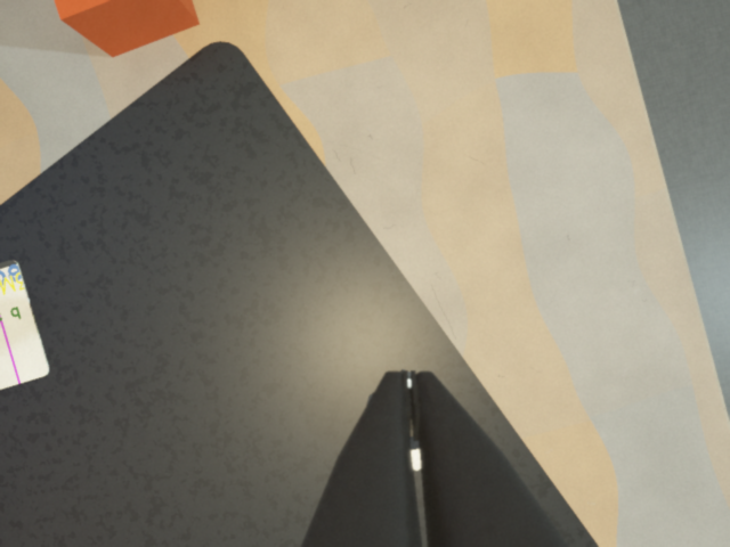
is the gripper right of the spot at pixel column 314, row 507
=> yes
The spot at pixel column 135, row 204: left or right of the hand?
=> Going by the photo, left.
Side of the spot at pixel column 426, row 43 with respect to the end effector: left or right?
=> Right, that's it.
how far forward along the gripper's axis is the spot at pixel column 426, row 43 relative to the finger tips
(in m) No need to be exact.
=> About 0.13 metres along the axis.
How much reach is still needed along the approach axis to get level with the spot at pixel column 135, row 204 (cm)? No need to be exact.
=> About 11 centimetres.
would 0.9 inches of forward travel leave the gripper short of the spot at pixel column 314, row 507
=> yes
